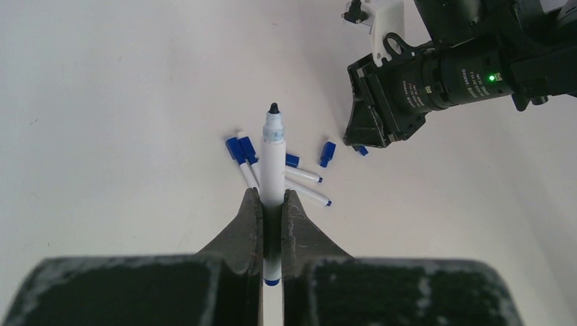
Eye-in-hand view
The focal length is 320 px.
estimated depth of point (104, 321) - 31 millimeters
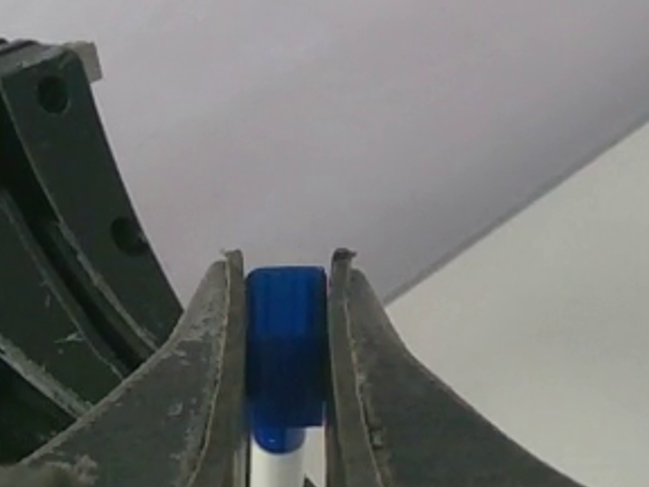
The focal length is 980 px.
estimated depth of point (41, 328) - 180 millimeters
